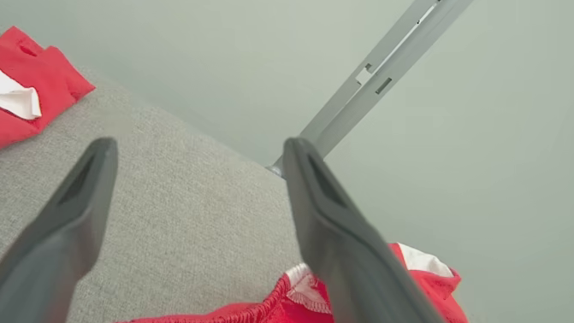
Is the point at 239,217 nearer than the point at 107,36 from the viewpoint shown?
Yes

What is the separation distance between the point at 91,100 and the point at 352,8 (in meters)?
0.491

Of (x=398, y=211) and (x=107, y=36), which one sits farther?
(x=398, y=211)

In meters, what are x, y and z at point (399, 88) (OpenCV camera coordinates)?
(0.195, -0.133, 0.801)

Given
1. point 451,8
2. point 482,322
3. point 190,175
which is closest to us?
point 190,175

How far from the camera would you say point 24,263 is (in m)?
0.063

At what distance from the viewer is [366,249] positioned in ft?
0.257

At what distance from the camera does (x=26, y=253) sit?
0.064 m

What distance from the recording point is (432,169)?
0.903 meters

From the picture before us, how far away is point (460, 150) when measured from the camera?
0.884 meters

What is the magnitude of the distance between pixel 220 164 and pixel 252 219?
7.8 centimetres

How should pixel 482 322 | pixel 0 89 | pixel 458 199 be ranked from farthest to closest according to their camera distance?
1. pixel 458 199
2. pixel 482 322
3. pixel 0 89

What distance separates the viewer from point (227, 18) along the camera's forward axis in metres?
0.685

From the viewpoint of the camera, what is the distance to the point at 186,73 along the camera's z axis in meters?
0.725

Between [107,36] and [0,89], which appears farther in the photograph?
[107,36]

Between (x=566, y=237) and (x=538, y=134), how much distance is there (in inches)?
11.05

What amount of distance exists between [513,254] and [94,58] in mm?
968

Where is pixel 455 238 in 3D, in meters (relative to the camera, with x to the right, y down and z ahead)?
(0.349, 0.161, 1.005)

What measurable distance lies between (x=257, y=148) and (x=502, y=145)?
1.497 feet

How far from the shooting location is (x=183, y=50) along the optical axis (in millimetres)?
703

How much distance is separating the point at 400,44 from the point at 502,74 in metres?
0.191

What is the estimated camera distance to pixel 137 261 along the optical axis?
0.263 m

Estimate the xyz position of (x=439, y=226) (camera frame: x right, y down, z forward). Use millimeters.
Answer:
(310, 132, 981)
